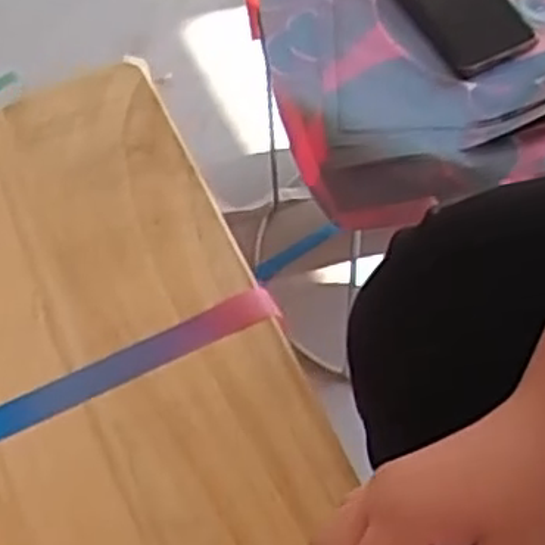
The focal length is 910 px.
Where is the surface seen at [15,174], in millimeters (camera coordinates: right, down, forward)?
(-165, -63, 587)

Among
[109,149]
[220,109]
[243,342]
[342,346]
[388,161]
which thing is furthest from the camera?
[220,109]

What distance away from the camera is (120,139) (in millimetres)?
600

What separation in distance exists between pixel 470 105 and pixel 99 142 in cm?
29.3

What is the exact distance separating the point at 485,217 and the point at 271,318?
14.0 cm

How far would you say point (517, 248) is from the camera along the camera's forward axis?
0.528m

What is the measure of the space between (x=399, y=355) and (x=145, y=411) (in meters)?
0.161

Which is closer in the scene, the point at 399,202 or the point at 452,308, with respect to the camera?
the point at 452,308

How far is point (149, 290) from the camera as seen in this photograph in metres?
0.546

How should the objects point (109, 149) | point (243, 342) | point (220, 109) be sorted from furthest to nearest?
point (220, 109)
point (109, 149)
point (243, 342)

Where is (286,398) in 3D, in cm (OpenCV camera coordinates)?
(0.8, 7.1, 51.5)

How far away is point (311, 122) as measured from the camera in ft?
2.374

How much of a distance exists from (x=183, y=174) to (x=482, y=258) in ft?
0.641

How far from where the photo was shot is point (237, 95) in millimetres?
1233

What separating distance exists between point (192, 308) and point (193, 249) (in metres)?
0.037

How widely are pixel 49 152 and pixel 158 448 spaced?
219 mm

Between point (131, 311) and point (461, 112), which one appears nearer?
point (131, 311)

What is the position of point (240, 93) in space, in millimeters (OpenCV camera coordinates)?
(-43, -245, 1232)

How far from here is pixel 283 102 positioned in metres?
0.725

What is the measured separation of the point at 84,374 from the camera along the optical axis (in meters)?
0.523

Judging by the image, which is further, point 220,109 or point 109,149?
point 220,109

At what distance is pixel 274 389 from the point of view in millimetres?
518

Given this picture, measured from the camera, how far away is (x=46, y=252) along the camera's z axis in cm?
56.0
